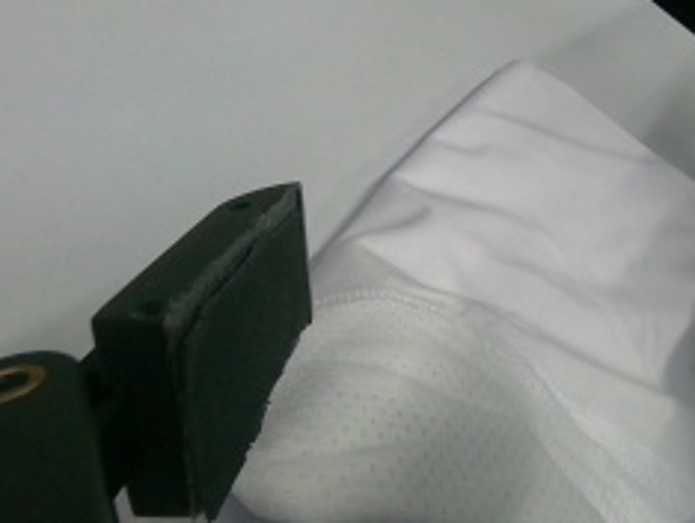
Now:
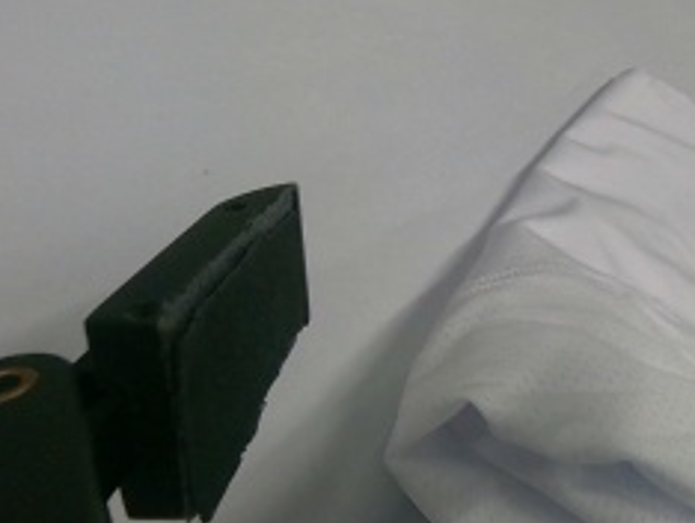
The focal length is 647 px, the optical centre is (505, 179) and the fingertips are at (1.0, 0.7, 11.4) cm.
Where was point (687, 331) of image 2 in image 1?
[548, 343]
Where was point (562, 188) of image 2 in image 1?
[416, 197]
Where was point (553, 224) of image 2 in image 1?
[393, 239]
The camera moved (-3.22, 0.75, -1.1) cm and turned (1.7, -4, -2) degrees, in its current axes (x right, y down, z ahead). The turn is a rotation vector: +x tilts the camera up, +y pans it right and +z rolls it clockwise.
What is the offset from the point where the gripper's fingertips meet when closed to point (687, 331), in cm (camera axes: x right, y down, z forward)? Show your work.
Same point in image 1: (548, 343)
Lens distortion: small
With the camera's turn undone = (548, 343) rotated by (-1.7, 4, 2) degrees = (588, 367)
Shift in x = 588 − 687 = -99 px
Pixels from centre = 588 − 505 = 83 px
Depth = (focal length × move right − pixels from centre × move ahead) / shift = (647 × (-3.22) − 83 × (-1.1)) / (-99) = (-2083.34 − (-91.3)) / (-99) = -1992.04 / (-99) = 20.1 cm
Right of the camera = (x − centre x) × depth / focal length = (687 − 505) × 20.1 / 647 = 5.7 cm
Down from the camera = (y − centre y) × depth / focal length = (331 − 179) × 20.1 / 647 = 4.7 cm
Offset = (right, down, depth) − fingertips = (5.7, 4.7, 20.1) − (1.0, 0.7, 11.4) = (4.7, 4.0, 8.7) cm
Between the fingers? no
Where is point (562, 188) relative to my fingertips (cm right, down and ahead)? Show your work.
Same point in image 1: (416, 197)
Lens distortion: small
With the camera's turn undone = (416, 197) rotated by (-1.7, 4, 2) degrees = (461, 214)
Shift in x = 461 − 562 = -101 px
Pixels from centre = 461 − 505 = -44 px
Depth = (focal length × move right − pixels from centre × move ahead) / shift = (647 × (-3.22) − (-44) × (-1.1)) / (-101) = (-2083.34 − 48.4) / (-101) = -2131.74 / (-101) = 21.1 cm
Right of the camera = (x − centre x) × depth / focal length = (562 − 505) × 21.1 / 647 = 1.9 cm
Down from the camera = (y − centre y) × depth / focal length = (188 − 179) × 21.1 / 647 = 0.3 cm
Offset = (right, down, depth) − fingertips = (1.9, 0.3, 21.1) − (1.0, 0.7, 11.4) = (0.9, -0.4, 9.7) cm
Between the fingers? no
